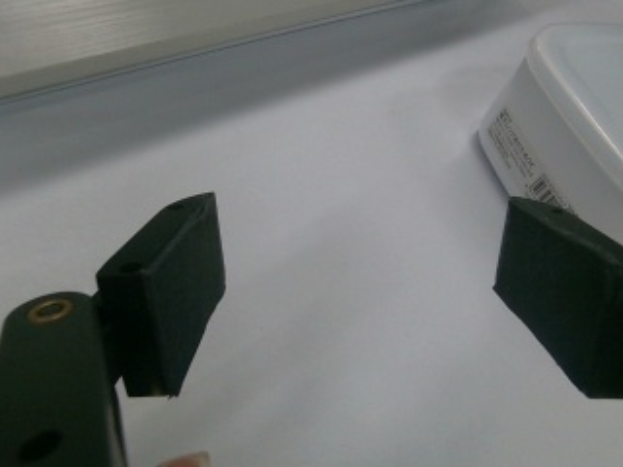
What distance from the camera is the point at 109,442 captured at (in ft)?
0.164

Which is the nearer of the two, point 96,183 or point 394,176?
point 96,183

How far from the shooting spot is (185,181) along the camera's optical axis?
0.612ft

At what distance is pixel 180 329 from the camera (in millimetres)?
85

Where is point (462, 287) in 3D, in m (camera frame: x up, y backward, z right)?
(-0.024, -0.189, 0.069)

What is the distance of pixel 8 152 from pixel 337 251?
0.459 ft

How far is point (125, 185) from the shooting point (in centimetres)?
17.9

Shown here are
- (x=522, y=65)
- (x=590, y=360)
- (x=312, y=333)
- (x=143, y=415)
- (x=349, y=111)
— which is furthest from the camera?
(x=349, y=111)

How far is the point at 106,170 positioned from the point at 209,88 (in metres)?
0.069

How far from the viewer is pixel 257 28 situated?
0.235 meters

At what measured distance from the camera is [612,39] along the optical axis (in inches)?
8.05

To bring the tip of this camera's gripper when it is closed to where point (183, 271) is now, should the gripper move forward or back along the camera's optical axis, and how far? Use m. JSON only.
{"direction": "back", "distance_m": 0.020}

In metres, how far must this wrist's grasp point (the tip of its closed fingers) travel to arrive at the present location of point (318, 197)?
0.091

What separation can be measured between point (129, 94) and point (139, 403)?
0.462 ft

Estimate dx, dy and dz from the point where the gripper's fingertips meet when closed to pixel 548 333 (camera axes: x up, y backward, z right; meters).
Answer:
(-0.026, 0.019, 0.041)

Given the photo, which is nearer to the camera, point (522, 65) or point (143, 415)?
point (143, 415)

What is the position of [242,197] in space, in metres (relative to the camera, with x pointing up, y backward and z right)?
(0.016, -0.188, -0.030)

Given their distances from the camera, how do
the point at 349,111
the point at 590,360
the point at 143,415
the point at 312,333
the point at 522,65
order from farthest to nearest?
the point at 349,111, the point at 522,65, the point at 312,333, the point at 143,415, the point at 590,360

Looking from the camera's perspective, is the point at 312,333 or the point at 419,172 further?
the point at 419,172

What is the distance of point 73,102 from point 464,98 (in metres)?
0.215

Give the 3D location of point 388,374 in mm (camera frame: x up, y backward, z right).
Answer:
(-54, -161, 30)

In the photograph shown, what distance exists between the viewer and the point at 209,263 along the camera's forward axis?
0.331 feet

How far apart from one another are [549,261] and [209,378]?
0.114 metres

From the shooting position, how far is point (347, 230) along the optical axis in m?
0.191

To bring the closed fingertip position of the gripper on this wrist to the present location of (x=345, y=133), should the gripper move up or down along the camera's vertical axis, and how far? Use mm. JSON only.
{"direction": "up", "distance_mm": 48}

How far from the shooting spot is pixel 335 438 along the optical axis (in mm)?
146

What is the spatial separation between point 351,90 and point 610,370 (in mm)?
199
